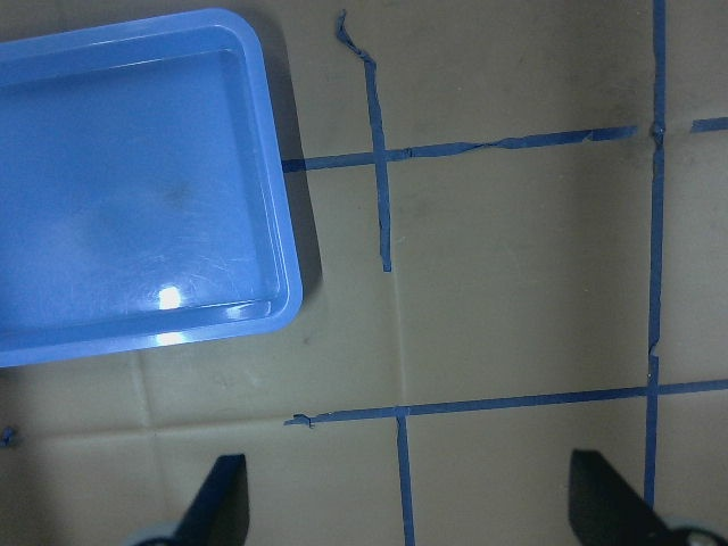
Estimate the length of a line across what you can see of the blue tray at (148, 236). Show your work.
Physical size ≈ 26.1 cm
Opposite edges: (111, 26), (153, 346)
Size in pixels = √((153 − 111)² + (346 − 26)²) = 323 px
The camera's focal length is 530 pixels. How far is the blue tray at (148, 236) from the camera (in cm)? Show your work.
Depth = focal length × physical size / size in pixels = 530 × 26.1 / 323 = 42.8 cm
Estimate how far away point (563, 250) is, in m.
0.470
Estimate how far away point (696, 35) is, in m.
0.432
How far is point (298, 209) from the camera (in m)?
0.465
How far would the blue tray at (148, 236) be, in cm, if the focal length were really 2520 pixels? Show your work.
Depth = focal length × physical size / size in pixels = 2520 × 26.1 / 323 = 203.6 cm
